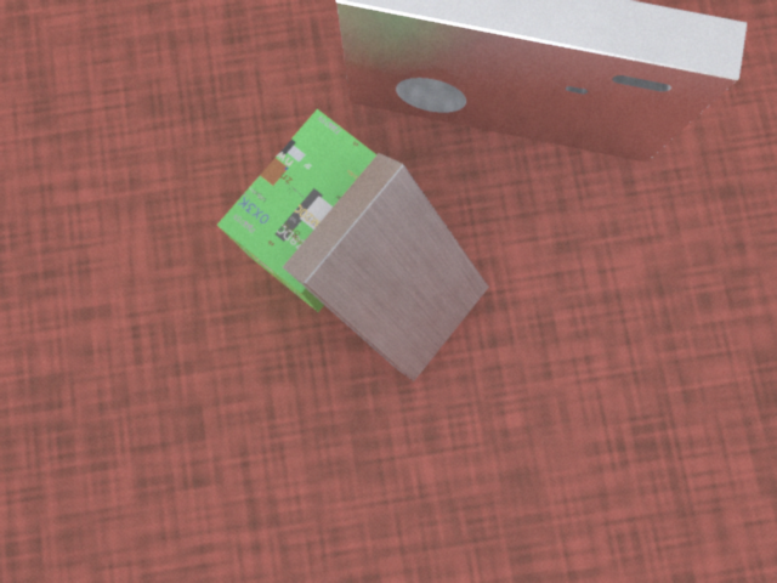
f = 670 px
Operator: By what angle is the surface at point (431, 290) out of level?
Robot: 55°
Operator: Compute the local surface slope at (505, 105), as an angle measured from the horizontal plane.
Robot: 90°
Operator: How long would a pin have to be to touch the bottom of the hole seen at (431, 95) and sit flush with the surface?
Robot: 0.013 m
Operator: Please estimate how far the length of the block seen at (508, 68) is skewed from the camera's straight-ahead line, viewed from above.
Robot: 77°
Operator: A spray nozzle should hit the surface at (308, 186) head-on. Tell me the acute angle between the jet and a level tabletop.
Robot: 90°
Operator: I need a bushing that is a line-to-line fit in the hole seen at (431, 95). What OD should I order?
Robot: 0.038 m
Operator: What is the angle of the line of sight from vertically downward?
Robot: 9°
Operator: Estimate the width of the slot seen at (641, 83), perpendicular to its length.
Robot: 0.008 m
